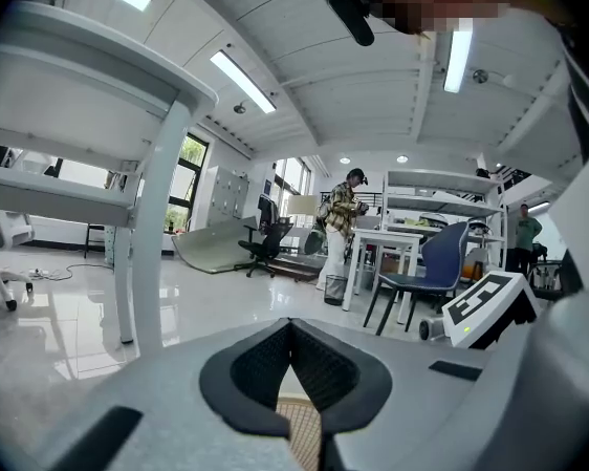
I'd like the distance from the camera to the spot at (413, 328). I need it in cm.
Approx. 103 centimeters

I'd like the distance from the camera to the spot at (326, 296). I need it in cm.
Approx. 161 centimeters

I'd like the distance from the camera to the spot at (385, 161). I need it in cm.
Approx. 615 centimeters

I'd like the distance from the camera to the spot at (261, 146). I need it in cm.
Approx. 375 centimeters

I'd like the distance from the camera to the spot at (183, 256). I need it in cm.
Approx. 202 centimeters

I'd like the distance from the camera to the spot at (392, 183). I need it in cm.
Approx. 248 centimeters

